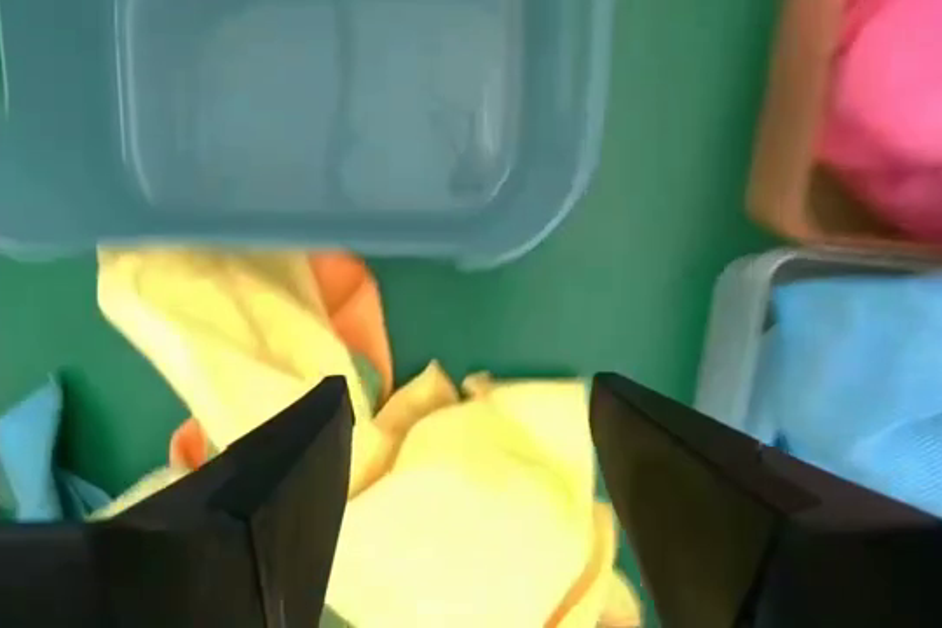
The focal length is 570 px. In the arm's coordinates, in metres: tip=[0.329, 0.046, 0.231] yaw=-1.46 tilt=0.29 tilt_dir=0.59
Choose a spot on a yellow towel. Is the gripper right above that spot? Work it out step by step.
Yellow towel: pixel (470, 508)
Going straight down, the gripper lands at: (485, 306)
Gap right in the picture ~ -0.005 m
Gap up in the picture ~ -0.097 m
Picture right, in the arm's axes = (cos(yaw), sin(yaw)) = (cos(-1.46), sin(-1.46)) = (0.111, -0.994)
Picture up, in the arm's axes = (-sin(yaw), cos(yaw)) = (0.994, 0.111)
Move = gap right * picture right + gap up * picture up = -0.005 * (0.111, -0.994) + (-0.097) * (0.994, 0.111) = (-0.097, -0.006) m
Goal = tip + move = (0.329, 0.046) + (-0.097, -0.006) = (0.232, 0.040) m
Length of the move = sqrt((-0.097)**2 + (-0.006)**2) = 0.097 m
Lined up (within 0.02 m)? 0.097 >= 0.02, so no
